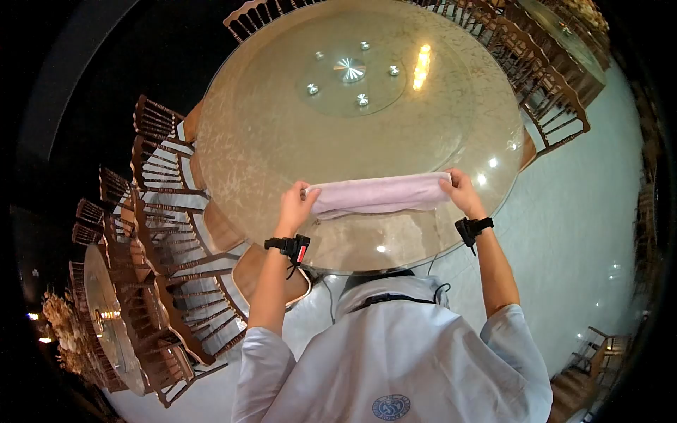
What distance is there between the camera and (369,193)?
529 mm

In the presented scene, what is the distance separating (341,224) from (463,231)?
377 mm

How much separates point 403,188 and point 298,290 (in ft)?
2.406

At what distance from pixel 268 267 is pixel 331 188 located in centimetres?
23.6

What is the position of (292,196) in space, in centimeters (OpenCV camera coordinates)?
(-10.6, -1.4, 46.5)

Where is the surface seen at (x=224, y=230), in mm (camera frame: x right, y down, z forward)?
(-669, 160, 1110)

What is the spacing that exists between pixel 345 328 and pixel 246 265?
811mm

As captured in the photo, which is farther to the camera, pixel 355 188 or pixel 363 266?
pixel 363 266

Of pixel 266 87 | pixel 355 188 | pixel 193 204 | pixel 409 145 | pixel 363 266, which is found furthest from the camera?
pixel 193 204

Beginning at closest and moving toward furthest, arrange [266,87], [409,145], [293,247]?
[293,247] < [409,145] < [266,87]

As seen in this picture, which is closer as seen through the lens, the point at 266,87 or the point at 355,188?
the point at 355,188

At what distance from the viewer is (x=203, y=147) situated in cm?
84.7

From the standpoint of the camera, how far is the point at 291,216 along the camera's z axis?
1.481 feet

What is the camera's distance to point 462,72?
756mm

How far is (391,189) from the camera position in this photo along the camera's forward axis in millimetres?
522

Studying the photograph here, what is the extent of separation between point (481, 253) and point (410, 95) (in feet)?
2.261

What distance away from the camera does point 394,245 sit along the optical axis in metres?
0.667

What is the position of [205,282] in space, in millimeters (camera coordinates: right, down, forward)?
(-1095, 641, 1418)

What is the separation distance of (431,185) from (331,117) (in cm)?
48.8

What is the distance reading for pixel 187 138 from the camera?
4.156 ft

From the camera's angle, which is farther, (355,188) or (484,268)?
(355,188)

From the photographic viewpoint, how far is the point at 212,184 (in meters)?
0.785

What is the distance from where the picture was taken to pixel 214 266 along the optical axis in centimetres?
144.0
